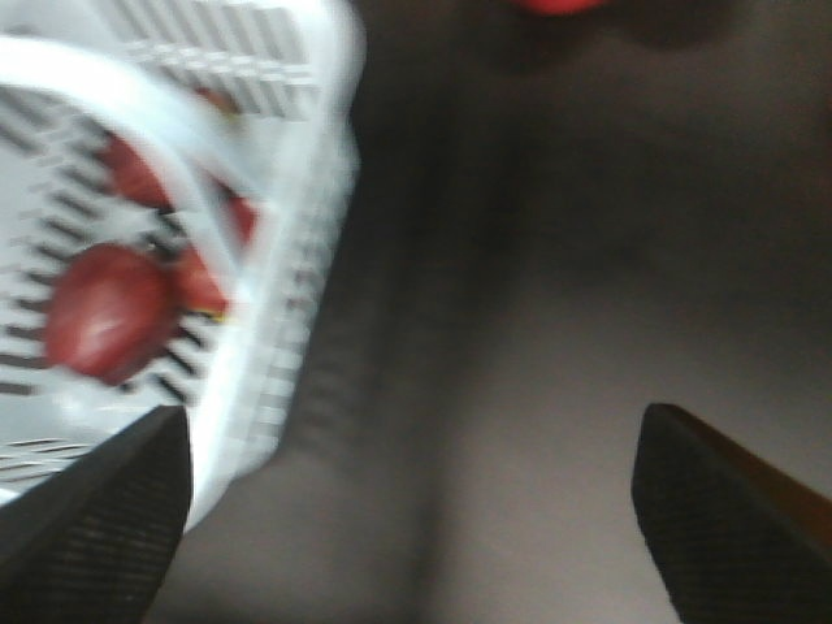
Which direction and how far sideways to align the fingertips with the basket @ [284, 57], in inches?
left by 3 inches

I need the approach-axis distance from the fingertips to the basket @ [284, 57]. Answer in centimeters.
30 centimeters

